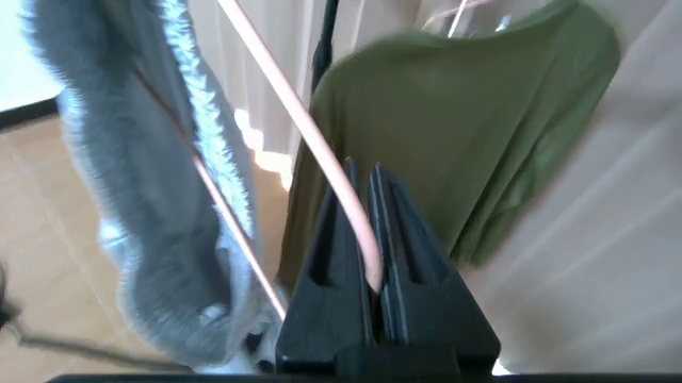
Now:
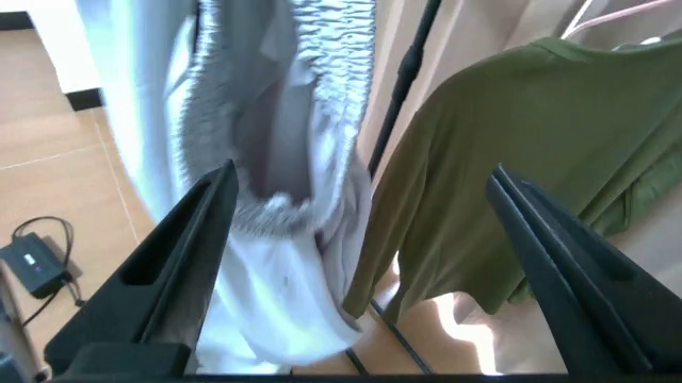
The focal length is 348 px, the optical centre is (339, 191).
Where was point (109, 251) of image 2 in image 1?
[51, 281]
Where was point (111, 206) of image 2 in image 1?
[45, 234]
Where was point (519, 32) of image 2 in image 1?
[421, 16]
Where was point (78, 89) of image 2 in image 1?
out of view
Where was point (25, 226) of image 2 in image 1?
out of view
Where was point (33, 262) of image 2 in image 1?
out of view
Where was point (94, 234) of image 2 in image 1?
[30, 266]
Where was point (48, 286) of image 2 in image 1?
out of view
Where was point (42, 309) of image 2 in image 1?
out of view
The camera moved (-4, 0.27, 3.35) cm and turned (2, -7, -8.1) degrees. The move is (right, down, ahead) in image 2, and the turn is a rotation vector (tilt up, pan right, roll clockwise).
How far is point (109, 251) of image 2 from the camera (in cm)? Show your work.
In image 1: (51, 281)
Lens distortion: small
Without the rotation = (51, 281) rotated by (-2, 7, 8.1) degrees = (105, 250)
Shift in x = 105 - 109 = -4 px, too small to triangulate
Estimated depth ~ 113.6 cm
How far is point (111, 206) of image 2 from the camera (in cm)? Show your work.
In image 1: (45, 234)
Lens distortion: small
Without the rotation = (45, 234) rotated by (-2, 7, 8.1) degrees = (107, 206)
Shift in x = 107 - 111 = -4 px, too small to triangulate
Estimated depth ~ 123.9 cm
